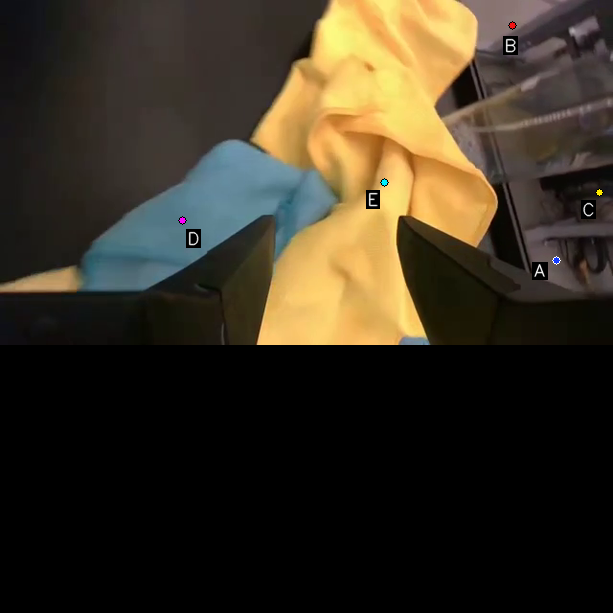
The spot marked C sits 186 cm from the camera.
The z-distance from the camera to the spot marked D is 17 cm.
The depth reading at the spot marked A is 185 cm.
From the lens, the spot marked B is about 253 cm away.
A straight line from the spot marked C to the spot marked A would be 49 cm long.
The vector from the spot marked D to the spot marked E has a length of 12 cm.
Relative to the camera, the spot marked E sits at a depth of 19 cm.
